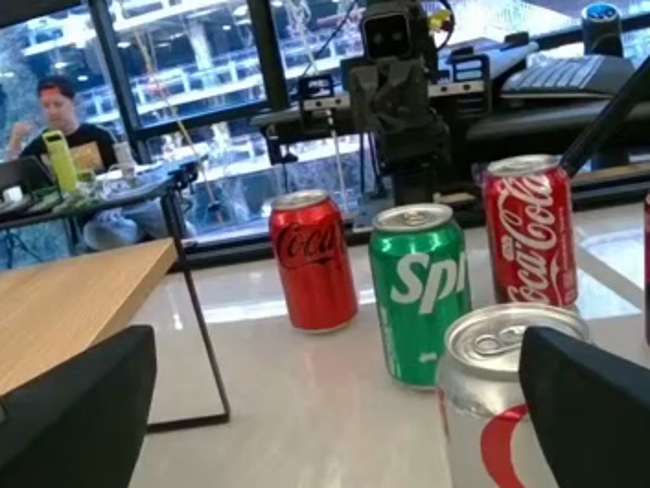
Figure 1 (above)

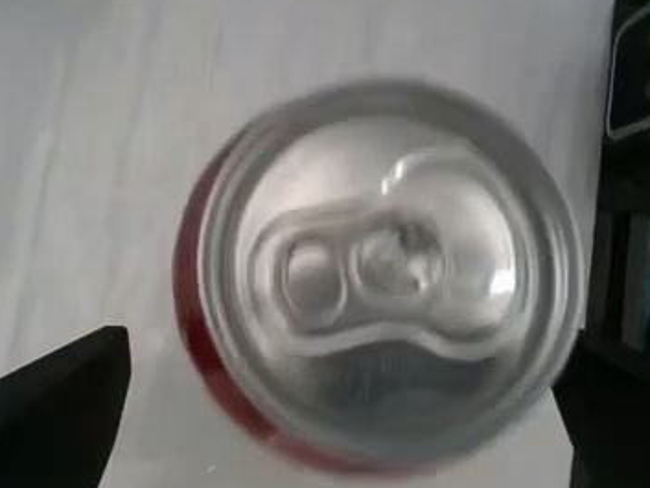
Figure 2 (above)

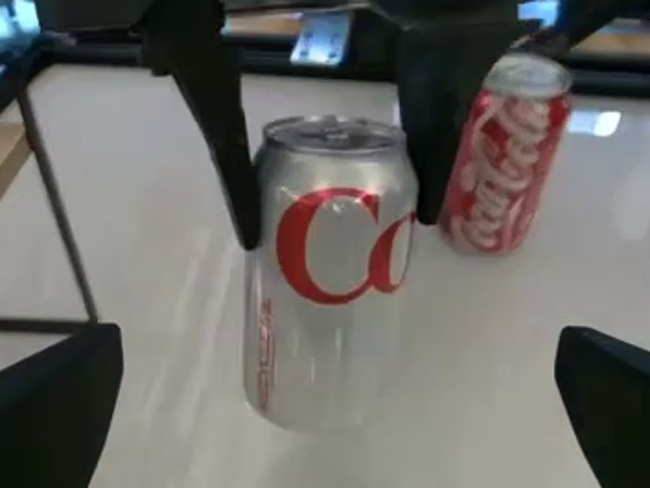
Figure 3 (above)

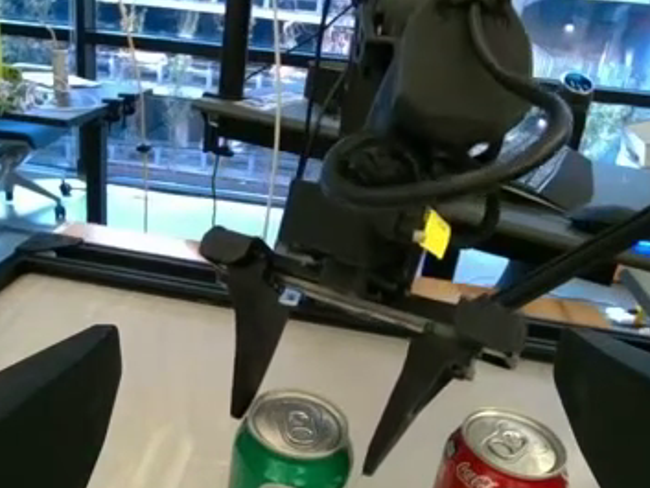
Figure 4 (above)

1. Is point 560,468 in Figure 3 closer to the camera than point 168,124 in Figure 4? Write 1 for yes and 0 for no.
1
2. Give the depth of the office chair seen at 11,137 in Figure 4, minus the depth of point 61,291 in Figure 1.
2.526m
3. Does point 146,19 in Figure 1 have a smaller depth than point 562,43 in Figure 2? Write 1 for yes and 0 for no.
0
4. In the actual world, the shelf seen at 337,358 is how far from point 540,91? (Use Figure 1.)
0.733m
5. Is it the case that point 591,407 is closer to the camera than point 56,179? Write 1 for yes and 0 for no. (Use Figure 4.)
1
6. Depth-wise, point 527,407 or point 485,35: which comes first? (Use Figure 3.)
Point 485,35
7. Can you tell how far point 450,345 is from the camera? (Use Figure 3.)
0.366m
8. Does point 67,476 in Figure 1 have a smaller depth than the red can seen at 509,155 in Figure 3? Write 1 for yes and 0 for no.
1
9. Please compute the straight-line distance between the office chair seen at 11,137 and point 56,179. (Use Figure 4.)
0.434m
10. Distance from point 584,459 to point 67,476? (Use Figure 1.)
0.071m
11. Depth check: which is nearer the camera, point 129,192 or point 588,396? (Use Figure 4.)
Point 588,396
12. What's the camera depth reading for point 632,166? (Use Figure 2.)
0.220m
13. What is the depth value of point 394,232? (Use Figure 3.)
0.202m
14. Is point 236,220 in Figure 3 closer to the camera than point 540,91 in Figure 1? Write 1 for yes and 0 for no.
1
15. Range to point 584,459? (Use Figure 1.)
0.088m
